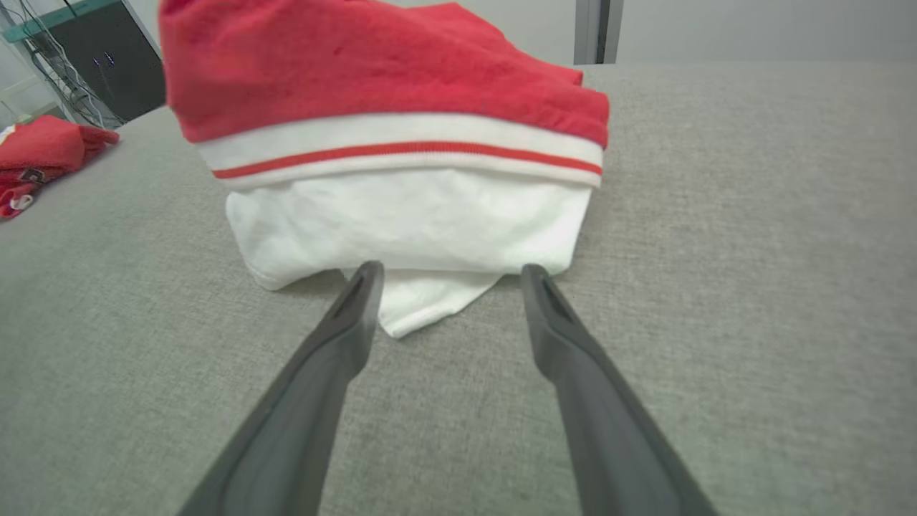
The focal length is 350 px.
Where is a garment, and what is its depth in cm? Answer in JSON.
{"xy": [399, 142], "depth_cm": 11.6}
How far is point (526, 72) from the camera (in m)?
0.120
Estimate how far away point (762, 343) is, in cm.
10.8
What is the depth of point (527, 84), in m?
0.120
